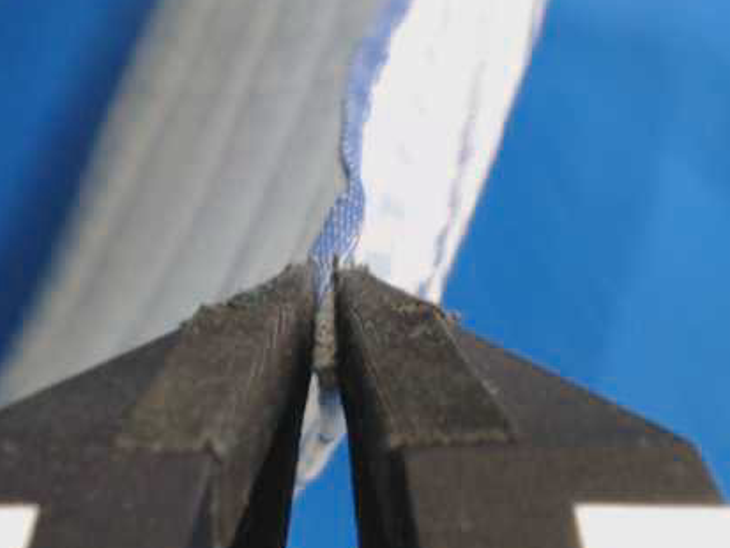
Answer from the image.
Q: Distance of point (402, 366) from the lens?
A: Point (402, 366) sits about 115 millimeters away.
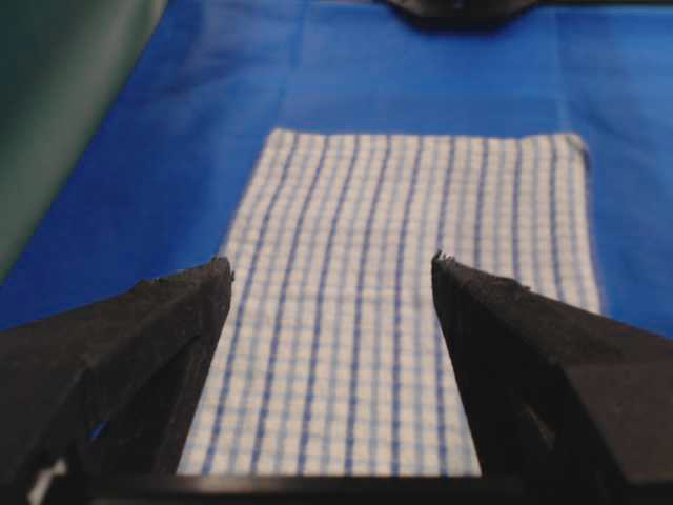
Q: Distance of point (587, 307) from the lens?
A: Point (587, 307) sits about 439 millimeters away.
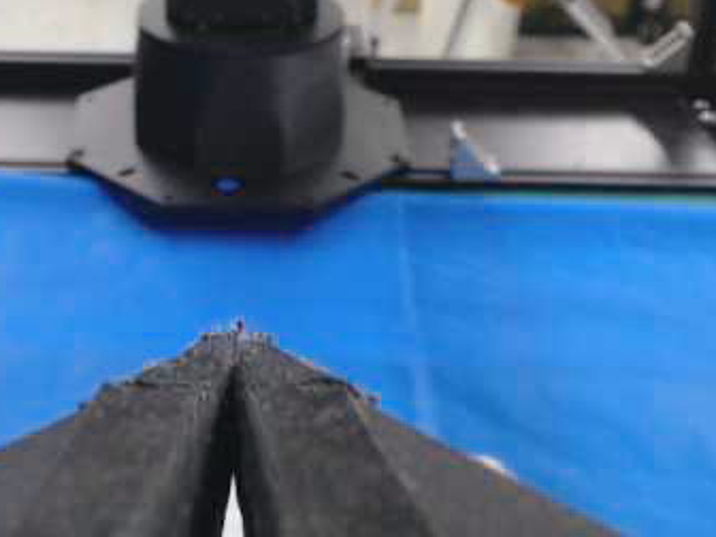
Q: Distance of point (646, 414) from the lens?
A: Point (646, 414) sits about 131 millimeters away.
